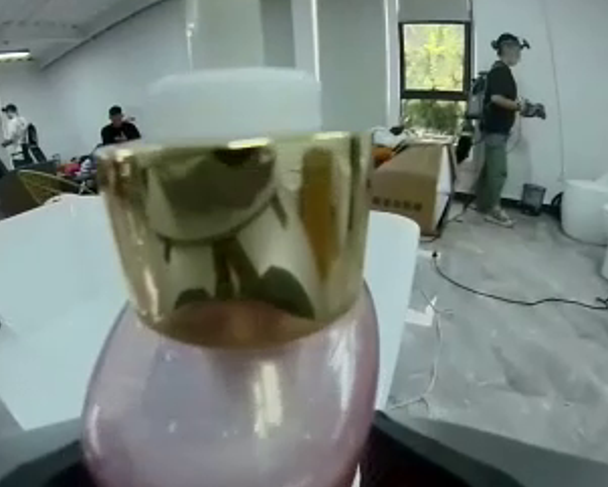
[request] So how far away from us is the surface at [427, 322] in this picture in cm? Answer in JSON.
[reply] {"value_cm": 124}
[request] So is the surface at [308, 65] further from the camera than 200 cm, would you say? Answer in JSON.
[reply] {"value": true}
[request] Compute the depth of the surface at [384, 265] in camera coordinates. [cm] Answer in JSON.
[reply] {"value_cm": 50}
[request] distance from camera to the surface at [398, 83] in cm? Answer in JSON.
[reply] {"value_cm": 299}
